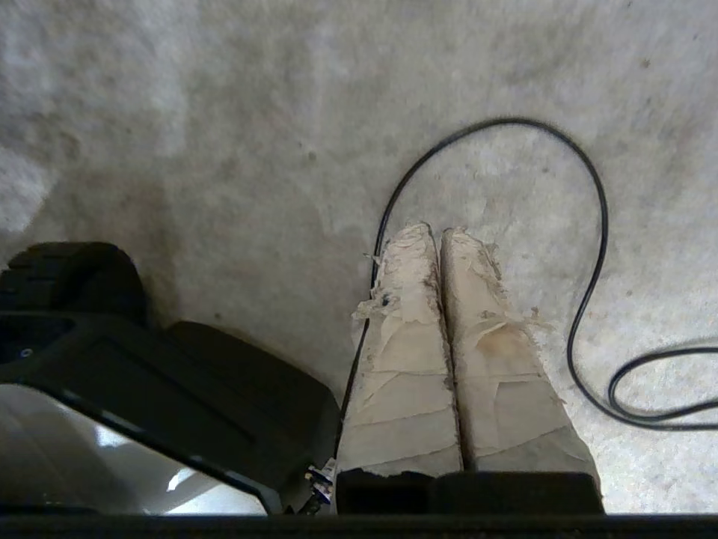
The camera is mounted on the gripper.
how far apart point (542,266) and point (419,192)
Use millimeters.

140mm

Based on this photo, what's the distance between point (643,417) and point (84,138)? Use millimeters.

640mm

Which is further into the scene, point (643,417) or point (419,192)?

point (643,417)

distance from camera to point (542,266)? Use millimeters.

454mm

Where along the depth axis is point (374,153), counting from the camera? Use millimeters.

432mm

In this image, is point (127,212) over 240mm away from the camera? Reply YES or NO.

YES

How far does the camera sit from point (84,138)? Use millimeters.

462mm

